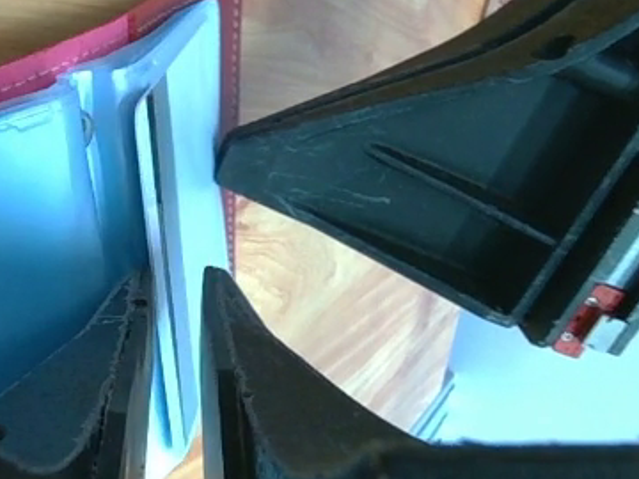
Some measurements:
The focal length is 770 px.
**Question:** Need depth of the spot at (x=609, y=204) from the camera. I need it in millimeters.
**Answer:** Estimated at 180 mm.

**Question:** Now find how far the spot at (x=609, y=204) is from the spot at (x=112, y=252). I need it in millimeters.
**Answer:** I'd say 109 mm.

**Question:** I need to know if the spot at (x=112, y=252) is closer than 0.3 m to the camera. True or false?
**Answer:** True.

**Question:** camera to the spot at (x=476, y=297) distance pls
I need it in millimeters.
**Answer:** Somewhere near 194 mm.

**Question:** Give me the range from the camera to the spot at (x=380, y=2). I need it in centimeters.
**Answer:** I'd say 30.2 cm.

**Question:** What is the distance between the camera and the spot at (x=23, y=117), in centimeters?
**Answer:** 11.2 cm or so.

